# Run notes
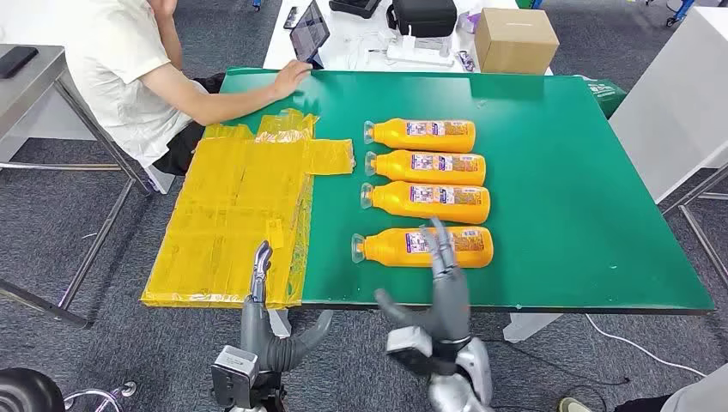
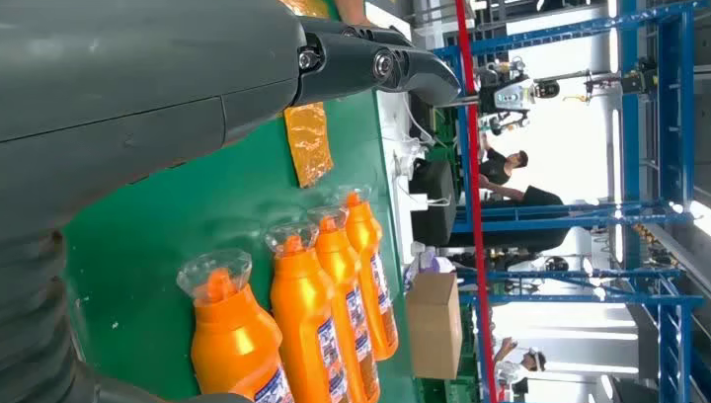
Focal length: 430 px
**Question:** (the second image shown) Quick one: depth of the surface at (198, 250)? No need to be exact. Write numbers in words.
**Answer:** Forty centimetres.

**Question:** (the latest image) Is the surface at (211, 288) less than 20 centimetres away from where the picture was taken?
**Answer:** No.

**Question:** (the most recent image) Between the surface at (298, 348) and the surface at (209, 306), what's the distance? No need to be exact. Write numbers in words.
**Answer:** Fifteen centimetres.

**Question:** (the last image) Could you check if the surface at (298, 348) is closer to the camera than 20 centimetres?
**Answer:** No.

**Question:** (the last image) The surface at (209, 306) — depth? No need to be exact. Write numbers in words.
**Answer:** Thirty-six centimetres.

